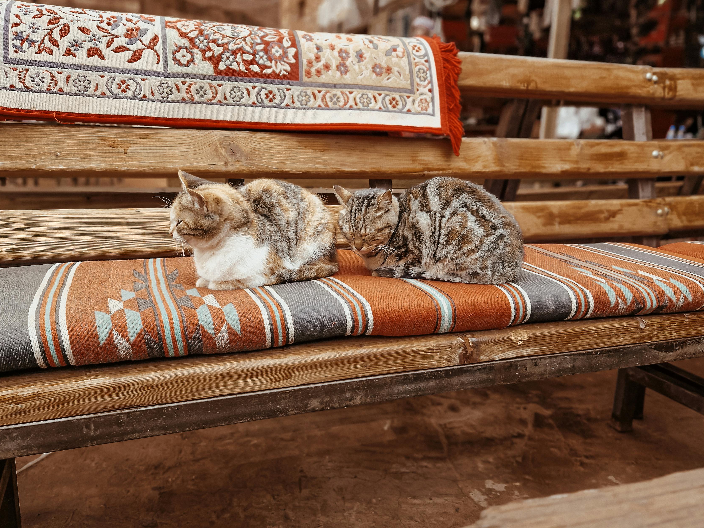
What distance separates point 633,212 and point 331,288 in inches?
73.3

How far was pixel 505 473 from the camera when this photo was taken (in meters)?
2.08

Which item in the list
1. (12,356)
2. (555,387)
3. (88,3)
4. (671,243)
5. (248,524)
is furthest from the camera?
(88,3)

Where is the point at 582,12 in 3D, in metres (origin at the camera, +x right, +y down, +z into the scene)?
(3.49, -3.83, 7.16)

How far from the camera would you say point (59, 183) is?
6.12 metres

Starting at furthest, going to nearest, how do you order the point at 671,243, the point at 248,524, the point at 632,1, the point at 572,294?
the point at 632,1 → the point at 671,243 → the point at 248,524 → the point at 572,294

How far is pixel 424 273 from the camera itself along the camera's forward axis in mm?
1592

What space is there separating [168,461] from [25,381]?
1.26 m

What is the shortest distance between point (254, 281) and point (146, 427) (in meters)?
0.48

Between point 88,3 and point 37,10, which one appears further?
point 88,3

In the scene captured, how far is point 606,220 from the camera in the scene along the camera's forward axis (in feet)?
7.93

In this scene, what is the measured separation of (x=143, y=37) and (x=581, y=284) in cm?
171

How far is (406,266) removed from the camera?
5.39 feet

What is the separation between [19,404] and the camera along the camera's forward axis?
3.32ft

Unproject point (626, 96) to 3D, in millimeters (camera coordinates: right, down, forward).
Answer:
(1362, -834, 2361)

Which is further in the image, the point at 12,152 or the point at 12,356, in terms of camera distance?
the point at 12,152

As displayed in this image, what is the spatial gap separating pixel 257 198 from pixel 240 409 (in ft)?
2.23

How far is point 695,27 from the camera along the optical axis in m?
7.55

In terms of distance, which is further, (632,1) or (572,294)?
(632,1)

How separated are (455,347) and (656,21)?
831 cm

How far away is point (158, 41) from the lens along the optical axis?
1.67 meters

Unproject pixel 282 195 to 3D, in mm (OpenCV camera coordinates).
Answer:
(-235, -234, 1591)

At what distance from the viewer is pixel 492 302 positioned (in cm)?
137
